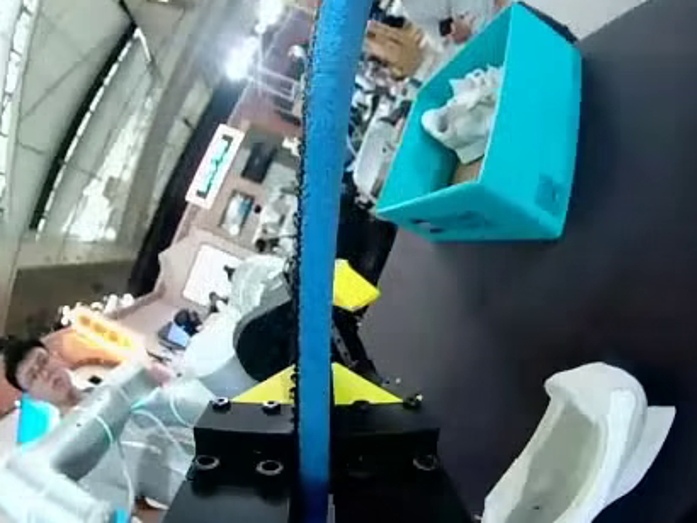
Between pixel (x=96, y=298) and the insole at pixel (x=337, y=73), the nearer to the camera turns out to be the insole at pixel (x=337, y=73).
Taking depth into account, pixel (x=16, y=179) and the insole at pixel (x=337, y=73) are 20.2 feet apart.
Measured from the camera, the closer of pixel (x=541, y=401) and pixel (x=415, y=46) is pixel (x=541, y=401).
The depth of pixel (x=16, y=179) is 11.5 feet.
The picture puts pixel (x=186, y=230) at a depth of 22.1 feet.
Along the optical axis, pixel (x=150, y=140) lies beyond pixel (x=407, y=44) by 4.2 feet.
